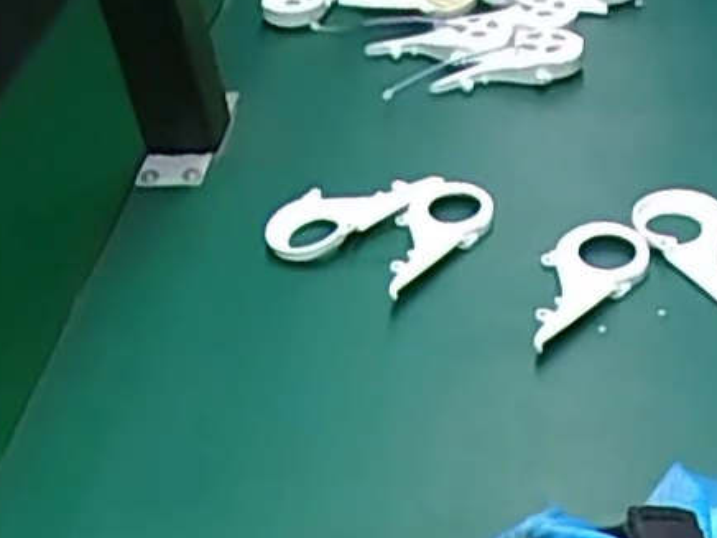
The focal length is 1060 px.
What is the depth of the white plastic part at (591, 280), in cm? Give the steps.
Edges: (533, 336), (650, 254)
Physical size ~ 6.6 cm
Size in the image = sqrt((650 - 533)**2 + (336 - 254)**2) = 143 px
Distance = focal length * physical size / size in the image = 1060 * 6.6 / 143 = 48.9 cm
